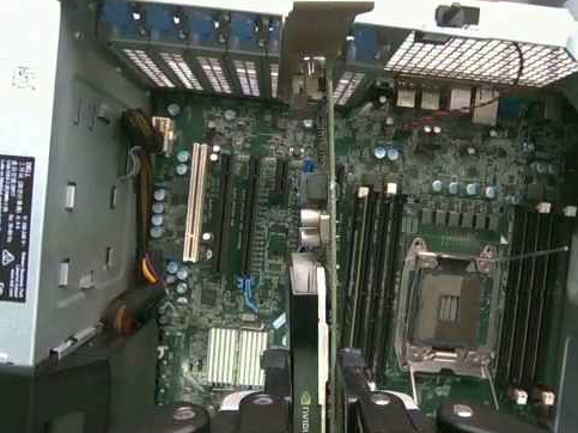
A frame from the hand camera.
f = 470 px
How far is the gpu at x=308, y=321 to the surface at x=196, y=230? Reply in plain English.
=> The Euclidean distance from the gpu at x=308, y=321 to the surface at x=196, y=230 measures 221 millimetres.
How far is the surface at x=114, y=117 to the motherboard at x=454, y=189? Reply in plain English.
=> The Euclidean distance from the surface at x=114, y=117 to the motherboard at x=454, y=189 measures 241 millimetres.
How far is the surface at x=414, y=154 to the surface at x=212, y=288? Reply in plain English.
=> The Euclidean distance from the surface at x=414, y=154 to the surface at x=212, y=288 measures 182 millimetres.
